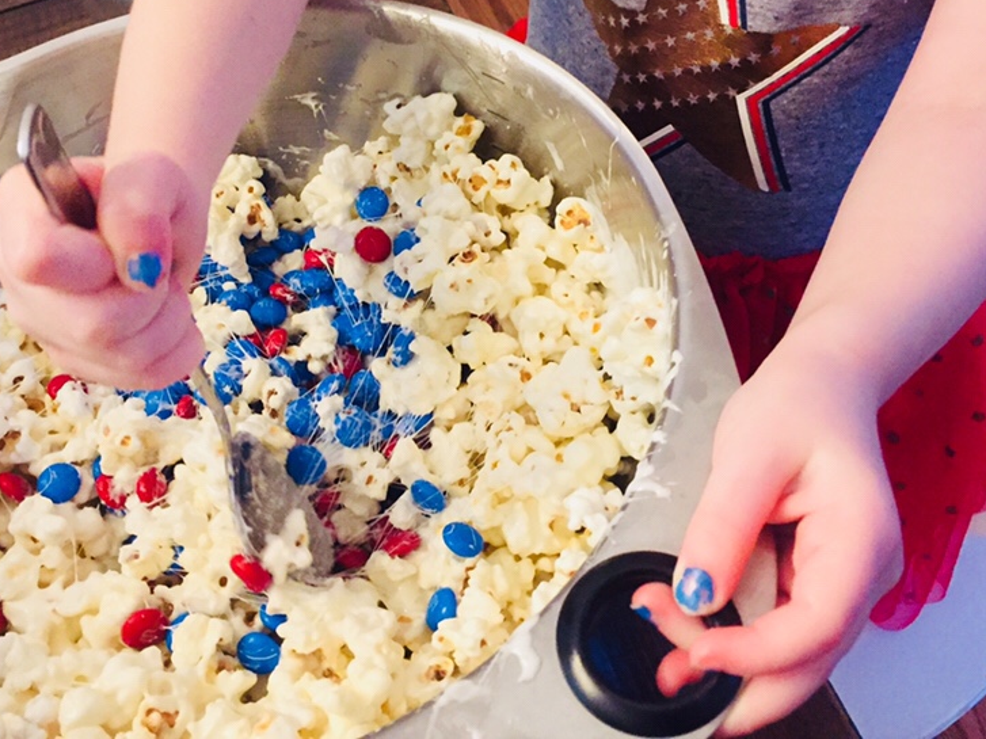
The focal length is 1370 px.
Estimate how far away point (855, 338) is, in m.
0.366
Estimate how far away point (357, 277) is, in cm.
50.0
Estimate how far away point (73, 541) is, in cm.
44.2
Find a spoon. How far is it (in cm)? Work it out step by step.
Pixel: (240, 449)
Edges: (21, 120), (318, 575)
Size in the image = sqrt((318 - 21)^2 + (575 - 120)^2) = 543 px
Physical size ≈ 17.0 cm
Distance from the camera = focal length * physical size / size in the image = 1370 * 17.0 / 543 = 42.9 cm
